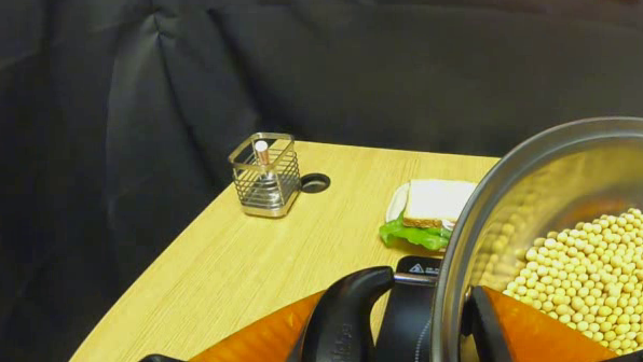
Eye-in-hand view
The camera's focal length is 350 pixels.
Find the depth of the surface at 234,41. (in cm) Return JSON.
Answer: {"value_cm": 67.9}
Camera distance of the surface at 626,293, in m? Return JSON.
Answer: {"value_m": 0.127}
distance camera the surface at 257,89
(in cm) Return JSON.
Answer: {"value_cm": 74.6}
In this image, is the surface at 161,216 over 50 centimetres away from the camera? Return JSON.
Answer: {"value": true}
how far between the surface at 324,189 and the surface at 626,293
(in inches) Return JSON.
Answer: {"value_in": 17.4}
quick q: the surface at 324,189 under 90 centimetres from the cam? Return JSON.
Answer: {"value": true}
